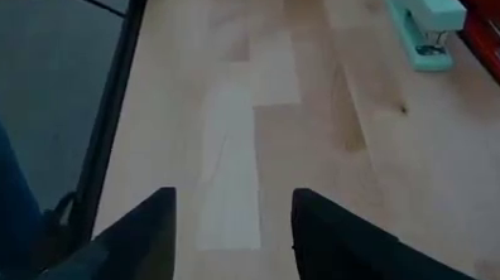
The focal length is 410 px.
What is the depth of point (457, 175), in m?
0.295
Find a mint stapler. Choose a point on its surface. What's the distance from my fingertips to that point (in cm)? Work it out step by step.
Where the fingertips would meet: at (234, 205), depth ≈ 10.9 cm
Mint stapler: at (427, 13), depth ≈ 34.9 cm
Ahead = object depth − fingertip depth = 34.9 − 10.9 = 24.0 cm
Right of the fingertips ≈ 18.8 cm
Down from the fingertips ≈ -12.3 cm
Total distance = √(ahead² + right² + down²) = √(24.0² + 18.8² + (-12.3)²) = 32.9 cm
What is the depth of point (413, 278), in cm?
6.1
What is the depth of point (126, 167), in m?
0.333
